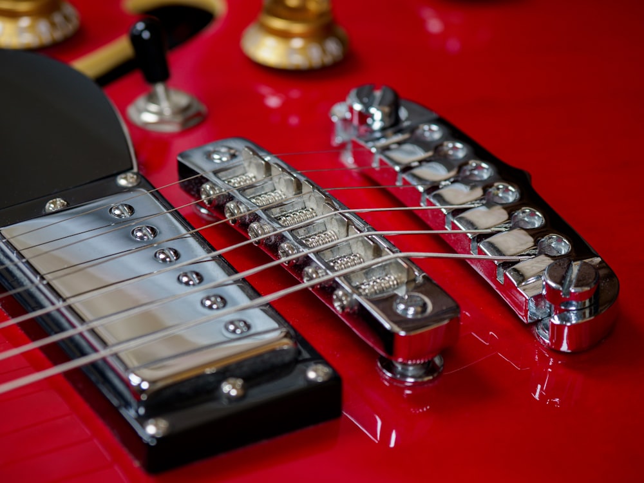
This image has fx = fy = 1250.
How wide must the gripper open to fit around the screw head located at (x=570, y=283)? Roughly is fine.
About 14 millimeters.
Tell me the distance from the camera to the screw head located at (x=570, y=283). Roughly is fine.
About 322 millimeters.
